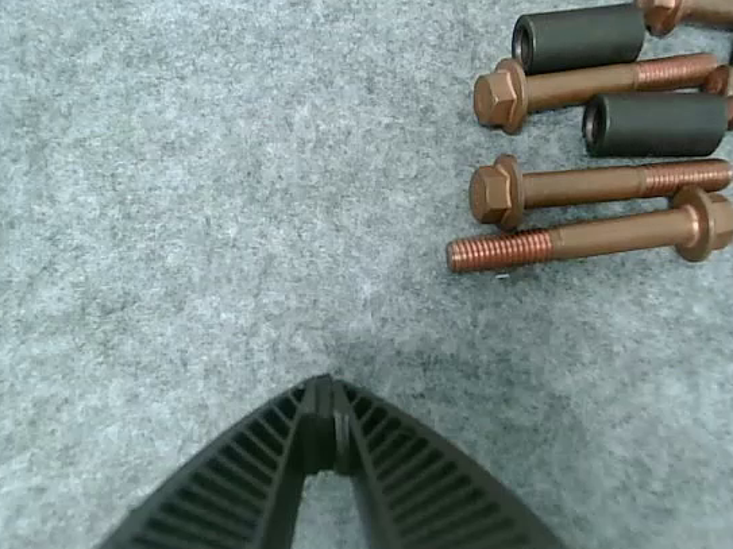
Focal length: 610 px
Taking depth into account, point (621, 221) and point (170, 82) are 0.137 m apart.
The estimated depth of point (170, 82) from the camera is 0.187 m.
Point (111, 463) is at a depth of 0.151 m.
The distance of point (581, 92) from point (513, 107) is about 0.023 m.
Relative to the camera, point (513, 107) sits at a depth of 0.172 m.
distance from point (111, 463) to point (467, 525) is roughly 0.102 m
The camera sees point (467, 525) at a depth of 0.086 m.
